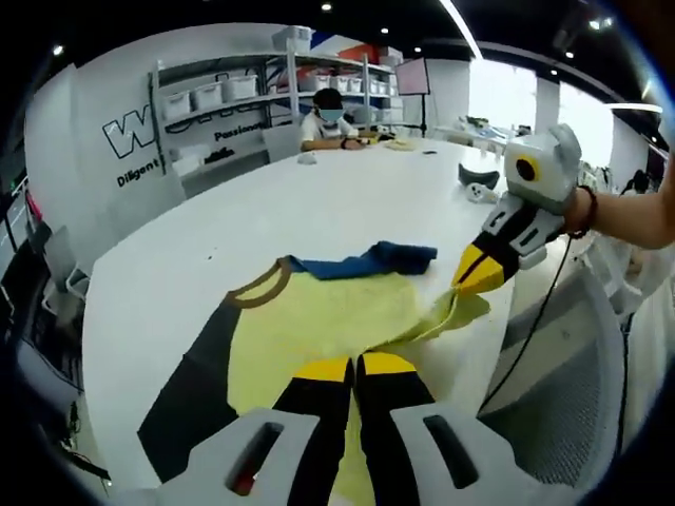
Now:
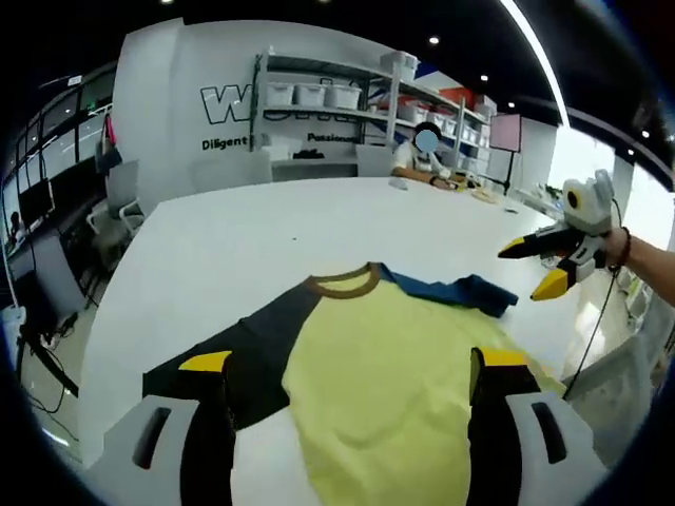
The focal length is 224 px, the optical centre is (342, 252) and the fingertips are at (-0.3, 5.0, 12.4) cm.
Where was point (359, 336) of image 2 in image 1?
[280, 337]
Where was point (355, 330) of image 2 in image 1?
[276, 332]
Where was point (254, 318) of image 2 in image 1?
[193, 350]
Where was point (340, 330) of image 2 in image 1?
[262, 336]
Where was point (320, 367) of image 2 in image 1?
[253, 377]
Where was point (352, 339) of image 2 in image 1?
[275, 342]
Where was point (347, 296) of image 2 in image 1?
[263, 301]
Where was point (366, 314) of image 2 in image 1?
[283, 312]
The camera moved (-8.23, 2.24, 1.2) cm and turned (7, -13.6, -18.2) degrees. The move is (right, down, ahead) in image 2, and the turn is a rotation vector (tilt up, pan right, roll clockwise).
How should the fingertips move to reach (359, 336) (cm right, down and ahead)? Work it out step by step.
Match in image 1: (280, 337)
Lens distortion: too large to triangulate
Estimated depth ≈ 28.9 cm
Right of the camera ≈ 2.2 cm
Down from the camera ≈ 11.5 cm
Offset = (right, down, depth) - fingertips = (2.2, 11.5, 28.9) - (-0.3, 5.0, 12.4) = (2.5, 6.5, 16.5) cm
If I closed now, would that point be between the fingertips? no
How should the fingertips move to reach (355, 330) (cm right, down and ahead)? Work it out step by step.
Match in image 1: (276, 332)
Lens distortion: too large to triangulate
Estimated depth ≈ 29.9 cm
Right of the camera ≈ 1.9 cm
Down from the camera ≈ 10.9 cm
Offset = (right, down, depth) - fingertips = (1.9, 10.9, 29.9) - (-0.3, 5.0, 12.4) = (2.2, 5.9, 17.5) cm
If I closed now, would that point be between the fingertips? no
